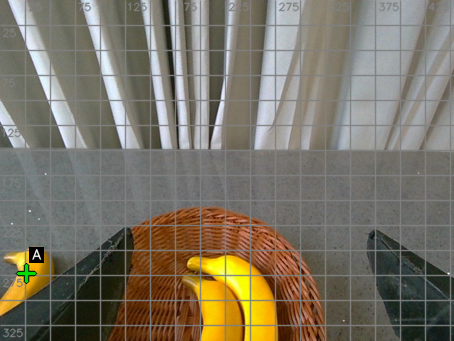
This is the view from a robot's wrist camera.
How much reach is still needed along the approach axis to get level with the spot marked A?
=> approximately 0.151 metres
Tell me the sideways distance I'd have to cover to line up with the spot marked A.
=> 0.245 metres left
